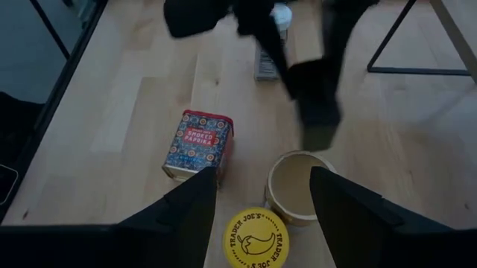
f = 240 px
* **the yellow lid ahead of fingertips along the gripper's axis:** 4.0 cm.
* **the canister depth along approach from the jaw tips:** 7.1 cm.
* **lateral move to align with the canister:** 3.6 cm right.
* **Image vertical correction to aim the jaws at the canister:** Down.
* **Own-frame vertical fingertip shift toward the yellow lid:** Down.
